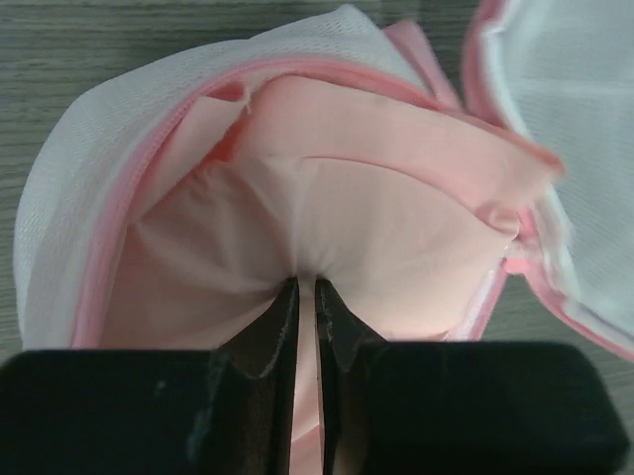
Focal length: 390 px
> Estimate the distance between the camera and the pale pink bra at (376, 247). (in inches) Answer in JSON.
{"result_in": 5.2}
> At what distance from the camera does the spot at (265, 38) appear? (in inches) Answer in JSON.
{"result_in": 4.2}
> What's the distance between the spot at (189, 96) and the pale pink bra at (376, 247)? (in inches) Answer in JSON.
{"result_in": 2.9}
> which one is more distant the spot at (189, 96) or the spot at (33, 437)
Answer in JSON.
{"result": "spot at (189, 96)"}
